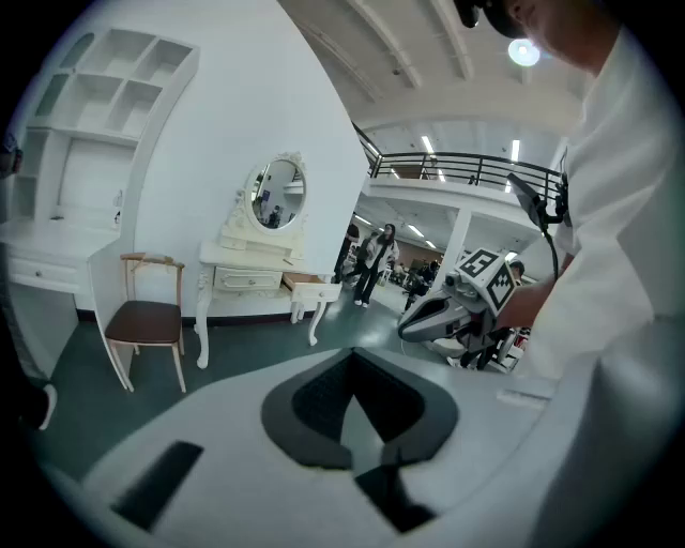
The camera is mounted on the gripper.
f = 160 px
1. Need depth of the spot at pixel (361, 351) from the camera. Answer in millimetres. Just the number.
98
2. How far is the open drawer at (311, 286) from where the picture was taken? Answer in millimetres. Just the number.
981
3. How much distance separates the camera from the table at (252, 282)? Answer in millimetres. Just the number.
848
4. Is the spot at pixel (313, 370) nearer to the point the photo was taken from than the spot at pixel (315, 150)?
yes
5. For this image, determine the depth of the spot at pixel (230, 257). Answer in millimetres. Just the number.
822
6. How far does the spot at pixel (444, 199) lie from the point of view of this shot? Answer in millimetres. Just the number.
2725
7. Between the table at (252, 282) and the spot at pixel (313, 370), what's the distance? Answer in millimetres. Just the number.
926
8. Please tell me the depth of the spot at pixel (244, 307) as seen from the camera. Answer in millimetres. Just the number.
1296
